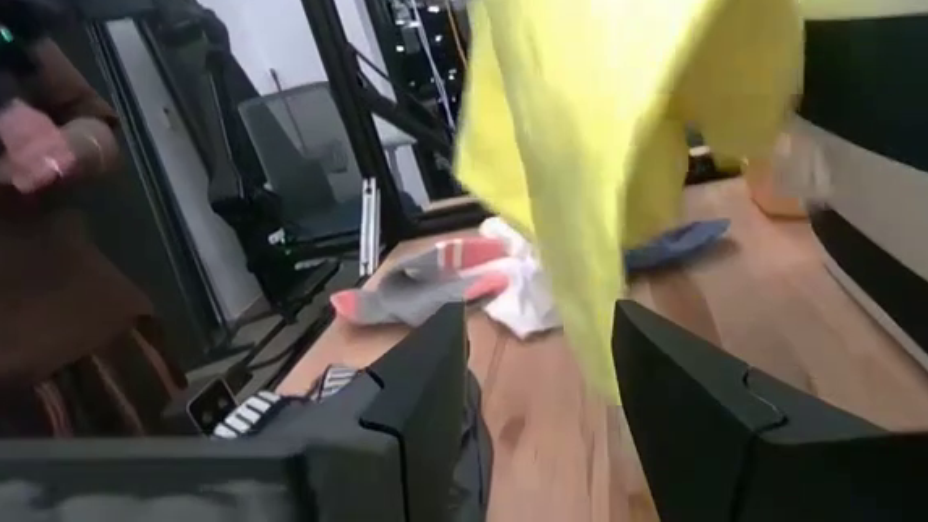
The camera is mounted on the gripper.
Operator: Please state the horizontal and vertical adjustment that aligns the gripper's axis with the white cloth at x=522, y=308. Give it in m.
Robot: right by 0.01 and down by 0.18
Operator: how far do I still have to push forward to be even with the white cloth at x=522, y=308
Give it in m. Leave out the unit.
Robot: 0.34
